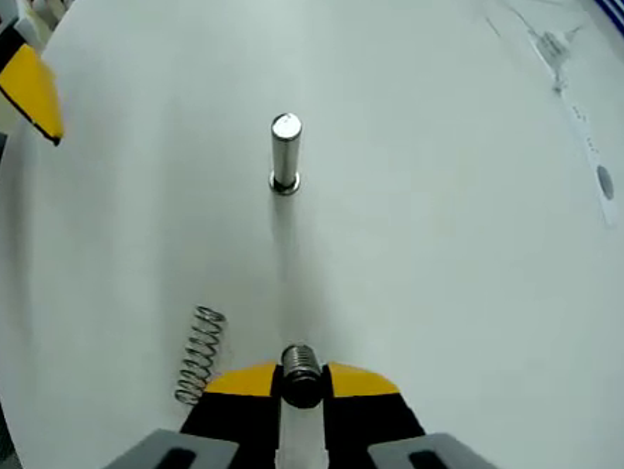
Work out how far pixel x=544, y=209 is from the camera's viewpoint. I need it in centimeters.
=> 17.9
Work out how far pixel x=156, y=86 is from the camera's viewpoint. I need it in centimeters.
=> 16.8
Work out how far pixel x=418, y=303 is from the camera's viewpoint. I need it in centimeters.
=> 15.4
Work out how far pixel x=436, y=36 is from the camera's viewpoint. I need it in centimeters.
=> 20.7
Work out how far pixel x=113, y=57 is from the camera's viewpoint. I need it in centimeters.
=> 17.2
